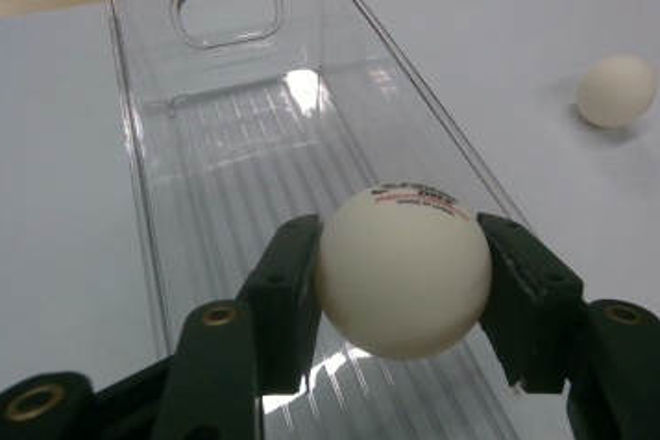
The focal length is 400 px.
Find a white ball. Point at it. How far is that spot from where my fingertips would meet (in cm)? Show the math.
Where the fingertips would meet: pixel (393, 248), depth ≈ 11.4 cm
White ball: pixel (616, 97), depth ≈ 21.9 cm
Ahead = object depth - fingertip depth = 21.9 - 11.4 = 10.5 cm
Right of the fingertips ≈ 13.2 cm
Down from the fingertips ≈ -7.6 cm
Distance = √(ahead² + right² + down²) = √(10.5² + 13.2² + (-7.6)²) = 18.5 cm
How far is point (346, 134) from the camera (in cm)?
23.1
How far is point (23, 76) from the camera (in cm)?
24.5
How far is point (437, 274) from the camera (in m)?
0.068
